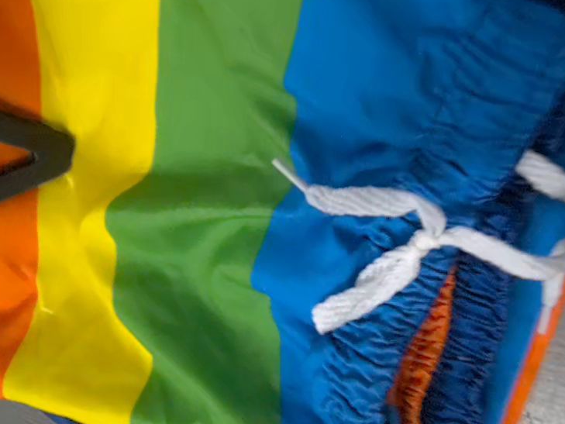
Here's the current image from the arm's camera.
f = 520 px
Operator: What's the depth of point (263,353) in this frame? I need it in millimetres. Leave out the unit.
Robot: 169
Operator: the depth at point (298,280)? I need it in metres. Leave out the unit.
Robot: 0.150
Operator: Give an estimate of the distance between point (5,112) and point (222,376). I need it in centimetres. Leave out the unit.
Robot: 13.8
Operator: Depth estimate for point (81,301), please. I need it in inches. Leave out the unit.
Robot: 9.3
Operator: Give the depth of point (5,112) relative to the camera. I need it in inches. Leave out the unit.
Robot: 9.2
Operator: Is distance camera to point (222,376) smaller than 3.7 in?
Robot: Nope.
